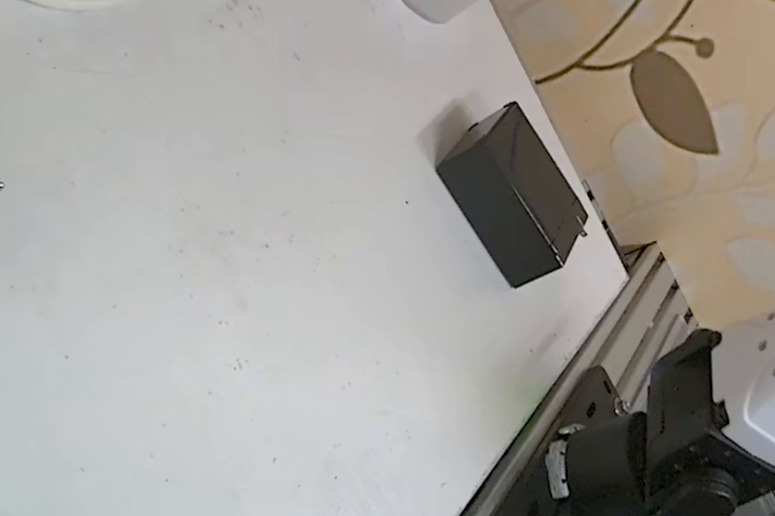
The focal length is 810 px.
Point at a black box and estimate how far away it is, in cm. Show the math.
Location: (526, 213)
Edge pixels: (471, 128), (560, 265)
Size in the image = √((560 − 471)² + (265 − 128)²) = 163 px
True size ≈ 10.6 cm
Depth = focal length × true size / size in the image = 810 × 10.6 / 163 = 52.7 cm
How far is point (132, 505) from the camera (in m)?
0.320
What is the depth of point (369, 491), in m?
0.412
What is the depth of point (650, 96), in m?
0.755
